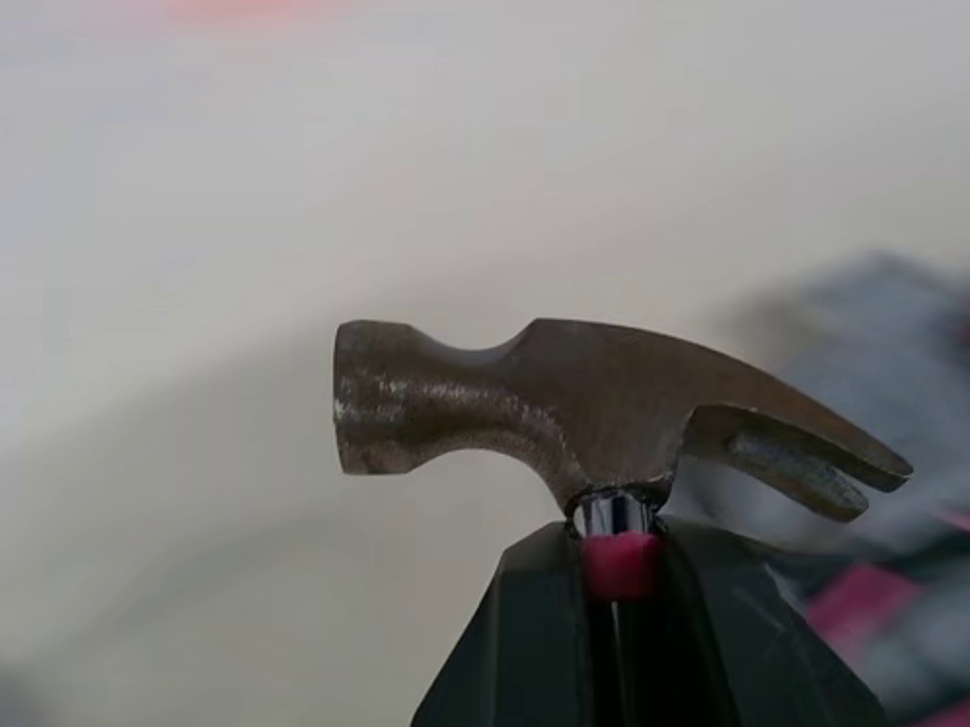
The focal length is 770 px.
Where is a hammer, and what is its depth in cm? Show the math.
Position in the image: (581, 400)
Endpoints: (334, 409), (852, 424)
Size in the image = √((852 - 334)² + (424 - 409)²) = 518 px
Actual size ≈ 6.8 cm
Distance from the camera = focal length × actual size / size in the image = 770 × 6.8 / 518 = 10.1 cm
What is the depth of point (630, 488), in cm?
9.6
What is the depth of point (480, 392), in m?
0.097
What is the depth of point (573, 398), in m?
0.098
